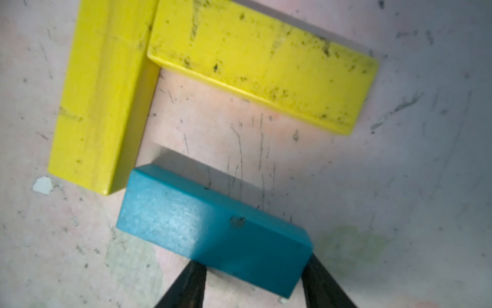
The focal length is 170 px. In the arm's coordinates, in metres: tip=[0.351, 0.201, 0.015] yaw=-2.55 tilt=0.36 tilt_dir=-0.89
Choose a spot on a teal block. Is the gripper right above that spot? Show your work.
Teal block: pixel (176, 214)
Where the gripper would land: (249, 258)
Offset right in the picture ~ -0.032 m
Offset up in the picture ~ 0.030 m
Picture right, in the arm's axes = (cos(yaw), sin(yaw)) = (cos(-2.55), sin(-2.55)) = (-0.830, -0.558)
Picture up, in the arm's axes = (-sin(yaw), cos(yaw)) = (0.558, -0.830)
Move = offset right * picture right + offset up * picture up = -0.032 * (-0.830, -0.558) + 0.030 * (0.558, -0.830) = (0.043, -0.007) m
Target = tip + move = (0.351, 0.201) + (0.043, -0.007) = (0.394, 0.194) m
Distance to move = sqrt(0.043**2 + (-0.007)**2) = 0.044 m
Lined up (within 0.02 m)? 0.044 >= 0.02, so no
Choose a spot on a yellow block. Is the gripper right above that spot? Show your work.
Yellow block: pixel (111, 73)
Where the gripper would land: (249, 258)
Offset right in the picture ~ -0.057 m
Offset up in the picture ~ 0.087 m
Picture right, in the arm's axes = (cos(yaw), sin(yaw)) = (cos(-2.55), sin(-2.55)) = (-0.830, -0.558)
Picture up, in the arm's axes = (-sin(yaw), cos(yaw)) = (0.558, -0.830)
Move = offset right * picture right + offset up * picture up = -0.057 * (-0.830, -0.558) + 0.087 * (0.558, -0.830) = (0.096, -0.040) m
Target = tip + move = (0.351, 0.201) + (0.096, -0.040) = (0.447, 0.161) m
Distance to move = sqrt(0.096**2 + (-0.040)**2) = 0.104 m
Lined up (within 0.02 m)? 0.104 >= 0.02, so no
